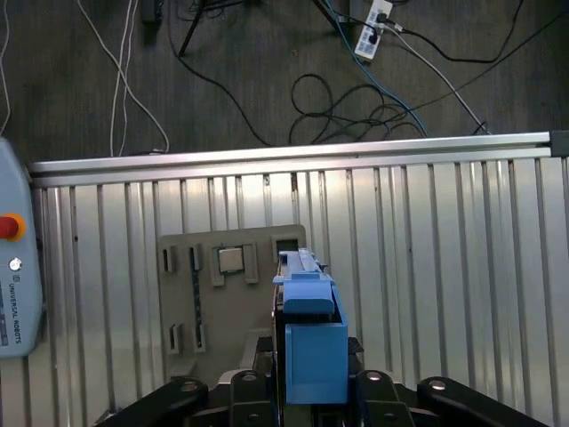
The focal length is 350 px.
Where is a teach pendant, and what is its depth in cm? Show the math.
Location: (14, 285)
Endpoints: (22, 166), (22, 356)
Size in the image = 356 - 166 = 190 px
Physical size ≈ 25.3 cm
Depth = focal length * physical size / size in the image = 350 * 25.3 / 190 = 46.6 cm
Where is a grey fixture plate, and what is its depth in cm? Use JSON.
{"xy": [192, 302], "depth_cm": 49.2}
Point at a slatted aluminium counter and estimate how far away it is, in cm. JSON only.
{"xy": [444, 266], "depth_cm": 51.2}
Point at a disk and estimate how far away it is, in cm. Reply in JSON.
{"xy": [314, 342], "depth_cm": 11.6}
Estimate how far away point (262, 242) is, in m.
0.497
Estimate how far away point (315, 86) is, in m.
1.361
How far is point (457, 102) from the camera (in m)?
1.374
